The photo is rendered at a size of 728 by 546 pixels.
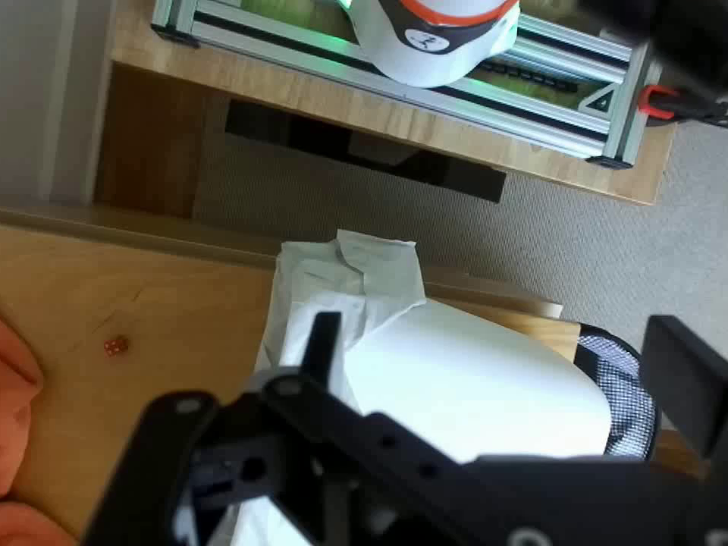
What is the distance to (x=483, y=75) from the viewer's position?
56.7cm

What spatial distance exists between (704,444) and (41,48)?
1208mm

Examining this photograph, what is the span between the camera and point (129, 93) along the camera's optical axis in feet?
4.19

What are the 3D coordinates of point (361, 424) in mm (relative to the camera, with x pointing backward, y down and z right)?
(-96, 26, 0)

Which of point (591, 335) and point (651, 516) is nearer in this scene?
point (651, 516)

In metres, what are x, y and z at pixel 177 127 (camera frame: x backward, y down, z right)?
(-1.284, -0.332, -0.423)

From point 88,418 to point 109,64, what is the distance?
0.96 metres

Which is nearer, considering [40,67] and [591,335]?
[591,335]

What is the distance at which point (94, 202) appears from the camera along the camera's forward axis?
1302 mm

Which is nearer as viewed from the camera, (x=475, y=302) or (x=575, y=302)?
(x=475, y=302)

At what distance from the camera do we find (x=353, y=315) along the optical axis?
0.39 meters

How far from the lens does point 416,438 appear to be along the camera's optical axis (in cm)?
9.3

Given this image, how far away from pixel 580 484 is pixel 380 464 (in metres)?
0.03

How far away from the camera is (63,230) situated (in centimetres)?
57.3

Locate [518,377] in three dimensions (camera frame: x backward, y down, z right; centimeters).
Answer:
(-44.1, 8.4, 12.4)

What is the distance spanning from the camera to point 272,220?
1.31m

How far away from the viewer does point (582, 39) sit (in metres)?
0.56

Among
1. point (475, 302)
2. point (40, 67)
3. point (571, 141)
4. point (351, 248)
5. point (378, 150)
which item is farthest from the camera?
point (40, 67)

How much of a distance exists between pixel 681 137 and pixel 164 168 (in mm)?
1230

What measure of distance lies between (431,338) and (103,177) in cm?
112.5

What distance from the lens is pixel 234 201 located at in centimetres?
130.3

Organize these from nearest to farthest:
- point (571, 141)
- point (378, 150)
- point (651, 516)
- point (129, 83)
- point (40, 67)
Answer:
point (651, 516)
point (571, 141)
point (378, 150)
point (40, 67)
point (129, 83)

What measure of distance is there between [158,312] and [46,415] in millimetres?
154
